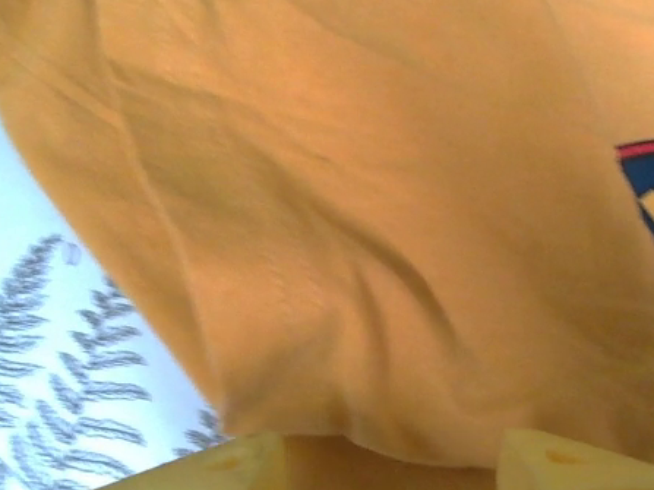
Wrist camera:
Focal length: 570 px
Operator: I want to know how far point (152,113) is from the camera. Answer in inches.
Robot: 5.9 inches
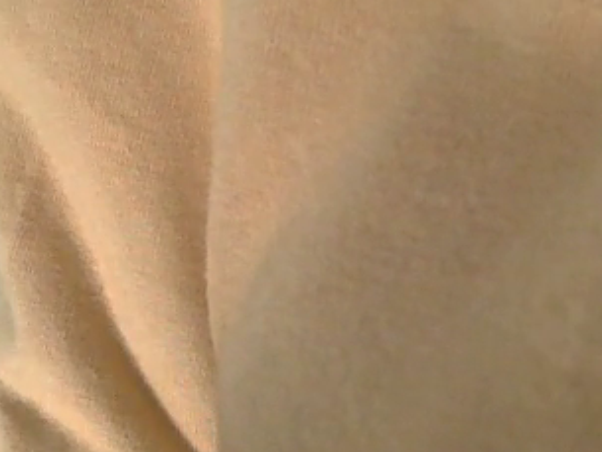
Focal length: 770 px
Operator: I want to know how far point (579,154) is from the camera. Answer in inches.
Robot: 2.7 inches
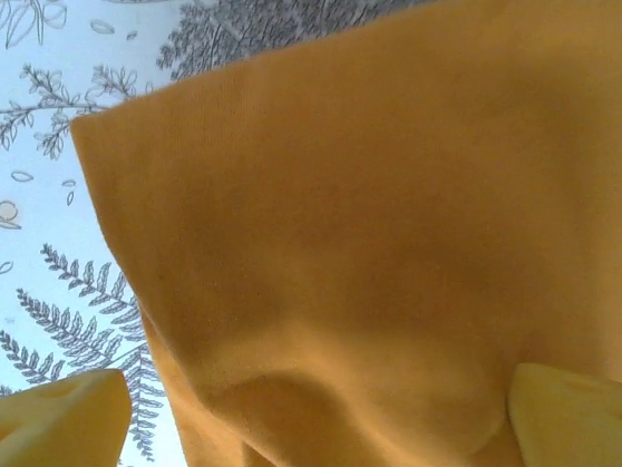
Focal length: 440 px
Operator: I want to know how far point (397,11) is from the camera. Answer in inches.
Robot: 6.2 inches
